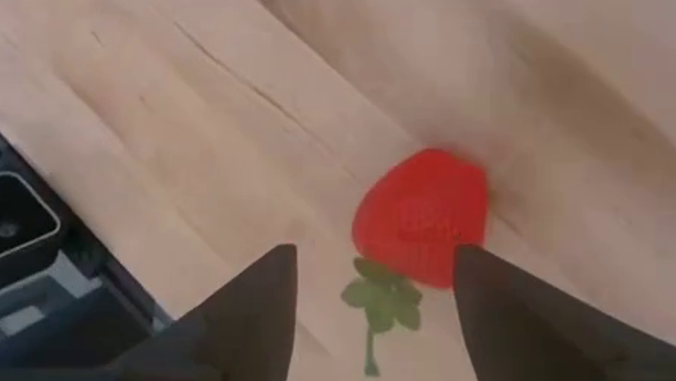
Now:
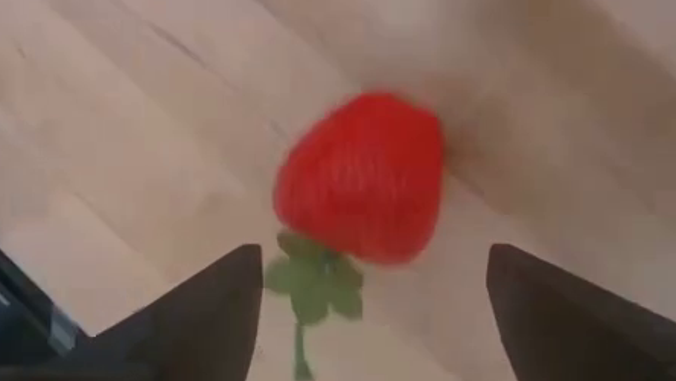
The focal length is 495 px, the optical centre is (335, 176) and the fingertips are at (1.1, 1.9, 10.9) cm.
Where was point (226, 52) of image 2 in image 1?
[312, 111]
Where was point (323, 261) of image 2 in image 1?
[390, 282]
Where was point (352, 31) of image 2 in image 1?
[415, 98]
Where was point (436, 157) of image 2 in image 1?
[482, 202]
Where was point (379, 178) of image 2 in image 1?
[437, 219]
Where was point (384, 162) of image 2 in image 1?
[441, 207]
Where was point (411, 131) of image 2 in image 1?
[464, 182]
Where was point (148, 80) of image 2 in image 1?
[247, 128]
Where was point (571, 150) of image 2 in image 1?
[591, 198]
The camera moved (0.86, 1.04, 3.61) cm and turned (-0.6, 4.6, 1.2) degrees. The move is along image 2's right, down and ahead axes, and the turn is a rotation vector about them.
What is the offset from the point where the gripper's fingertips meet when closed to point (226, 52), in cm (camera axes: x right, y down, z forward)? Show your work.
Match in image 1: (312, 111)
Lens distortion: small
Corrected for the turn = (312, 111) rotated by (0.6, -4.6, -1.2) degrees = (270, 106)
Disparity in y = 106 - 52 = 54 px
Pixels from centre = 106 - 176 = -70 px
Depth = (focal length * move down - pixels from centre * move ahead) / disparity = (495 * 1.04 - (-70) * 3.61) / 54 = (514.8 - (-252.7)) / 54 = 767.5 / 54 = 14.2 cm
Right of the camera = (x - centre x) * depth / focal length = (226 - 335) * 14.2 / 495 = -3.1 cm
Down from the camera = (y - centre y) * depth / focal length = (52 - 176) * 14.2 / 495 = -3.6 cm
From the fingertips = (right, down, depth) - fingertips = (-3.1, -3.6, 14.2) - (1.1, 1.9, 10.9) = (-4.2, -5.5, 3.3) cm
If I closed now, would that point be between the fingertips? no
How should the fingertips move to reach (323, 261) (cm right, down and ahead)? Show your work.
Match in image 1: (390, 282)
Lens distortion: small
Corrected for the turn = (390, 282) rotated by (0.6, -4.6, -1.2) degrees = (352, 275)
Disparity in x = 352 - 323 = 29 px
Pixels from centre = 352 - 335 = 17 px
Depth = (focal length * move right - pixels from centre * move ahead) / disparity = (495 * 0.86 - 17 * 3.61) / 29 = (425.7 - 61.37) / 29 = 364.33 / 29 = 12.6 cm
Right of the camera = (x - centre x) * depth / focal length = (323 - 335) * 12.6 / 495 = -0.3 cm
Down from the camera = (y - centre y) * depth / focal length = (261 - 176) * 12.6 / 495 = 2.2 cm
From the fingertips = (right, down, depth) - fingertips = (-0.3, 2.2, 12.6) - (1.1, 1.9, 10.9) = (-1.4, 0.3, 1.7) cm
If I closed now, would that point be between the fingertips? maybe
